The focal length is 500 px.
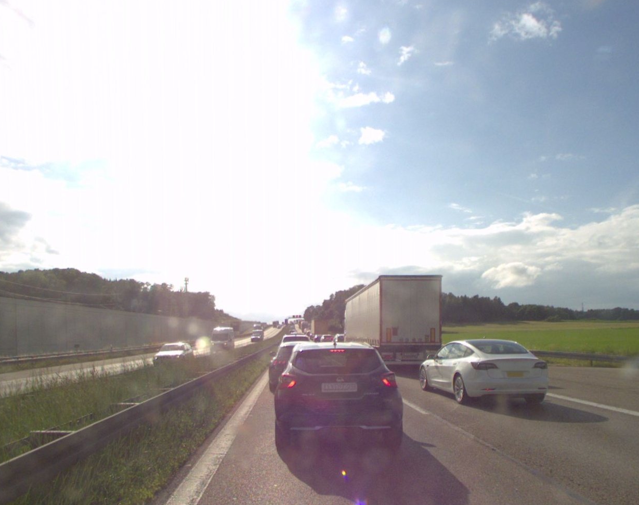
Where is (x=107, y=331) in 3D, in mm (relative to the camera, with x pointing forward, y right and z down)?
(64868, -28397, 10218)

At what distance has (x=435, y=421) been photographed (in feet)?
28.8

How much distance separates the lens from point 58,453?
397 centimetres

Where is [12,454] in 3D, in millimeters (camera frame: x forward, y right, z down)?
(3279, -2192, 1398)

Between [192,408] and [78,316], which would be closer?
[192,408]

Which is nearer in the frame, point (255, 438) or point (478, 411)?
point (255, 438)

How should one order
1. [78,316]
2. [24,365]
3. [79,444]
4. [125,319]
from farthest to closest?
[125,319] → [78,316] → [24,365] → [79,444]

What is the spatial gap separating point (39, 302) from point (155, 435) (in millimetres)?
49186

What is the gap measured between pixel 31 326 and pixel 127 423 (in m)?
47.5

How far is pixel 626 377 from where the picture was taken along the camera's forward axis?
691 inches

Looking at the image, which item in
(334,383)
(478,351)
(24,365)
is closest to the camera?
(334,383)

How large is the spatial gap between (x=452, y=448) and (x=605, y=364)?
69.2 feet

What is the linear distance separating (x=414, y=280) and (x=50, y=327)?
42.7 meters

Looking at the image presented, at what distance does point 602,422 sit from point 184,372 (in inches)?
317

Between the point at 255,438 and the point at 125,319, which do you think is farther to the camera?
the point at 125,319

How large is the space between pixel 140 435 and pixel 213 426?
2924 mm

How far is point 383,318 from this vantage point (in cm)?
2121

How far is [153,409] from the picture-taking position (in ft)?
22.1

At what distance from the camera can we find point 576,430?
7.78 metres

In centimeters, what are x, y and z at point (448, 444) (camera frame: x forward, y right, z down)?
(685, 179, 264)

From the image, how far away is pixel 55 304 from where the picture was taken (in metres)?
50.8

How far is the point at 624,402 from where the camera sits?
36.4ft

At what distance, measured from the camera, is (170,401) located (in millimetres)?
7660
